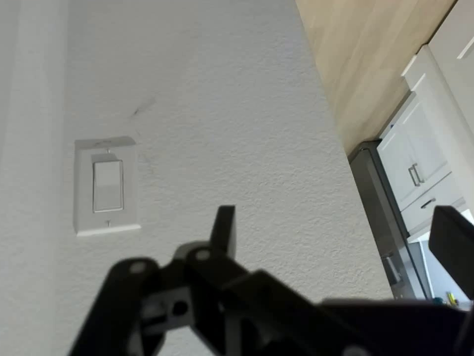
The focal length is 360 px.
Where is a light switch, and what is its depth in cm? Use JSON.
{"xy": [108, 169], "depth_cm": 44.0}
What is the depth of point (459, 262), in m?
0.137
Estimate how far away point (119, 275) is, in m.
0.103
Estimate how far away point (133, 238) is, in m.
0.410
